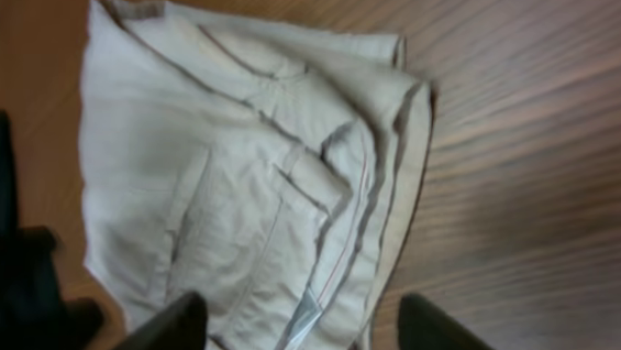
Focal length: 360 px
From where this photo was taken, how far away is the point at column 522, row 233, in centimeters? about 19.9 cm
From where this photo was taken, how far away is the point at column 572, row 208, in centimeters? about 18.6 cm
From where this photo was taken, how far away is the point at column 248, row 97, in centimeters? about 24.5 cm
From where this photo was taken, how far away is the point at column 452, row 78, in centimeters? about 20.8 cm
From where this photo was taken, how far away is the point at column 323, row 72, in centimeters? about 24.5 cm
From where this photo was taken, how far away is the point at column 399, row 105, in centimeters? about 22.0 cm
